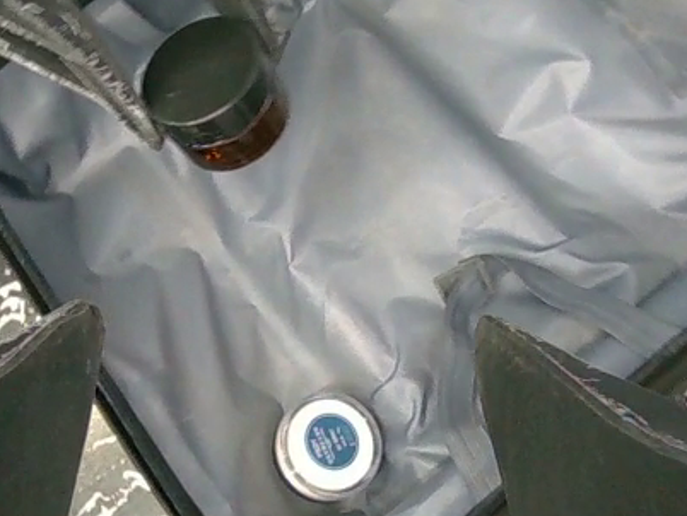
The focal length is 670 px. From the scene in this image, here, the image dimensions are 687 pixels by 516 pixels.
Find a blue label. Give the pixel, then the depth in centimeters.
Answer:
(328, 446), 40.6 centimeters

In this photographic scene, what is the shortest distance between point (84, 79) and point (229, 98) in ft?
0.172

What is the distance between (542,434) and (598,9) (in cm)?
41.5

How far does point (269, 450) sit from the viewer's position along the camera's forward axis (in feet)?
1.356

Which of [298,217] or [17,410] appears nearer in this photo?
[17,410]

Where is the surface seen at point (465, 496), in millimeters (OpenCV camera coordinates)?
(60, 118, 339)

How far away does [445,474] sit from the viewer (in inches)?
14.07

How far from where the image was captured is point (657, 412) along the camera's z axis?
9.3 cm

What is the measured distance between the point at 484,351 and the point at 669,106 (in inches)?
14.50

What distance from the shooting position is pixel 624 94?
462 mm

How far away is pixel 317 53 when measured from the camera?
50.1cm

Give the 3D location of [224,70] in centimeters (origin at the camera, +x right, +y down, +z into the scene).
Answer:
(-4.0, -6.2, 21.9)

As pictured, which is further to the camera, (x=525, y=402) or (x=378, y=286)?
(x=378, y=286)

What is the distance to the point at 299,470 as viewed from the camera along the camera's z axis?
396 millimetres

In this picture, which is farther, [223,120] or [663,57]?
[663,57]

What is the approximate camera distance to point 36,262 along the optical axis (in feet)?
1.265

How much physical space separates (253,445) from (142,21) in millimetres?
293

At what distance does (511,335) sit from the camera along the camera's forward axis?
130 millimetres
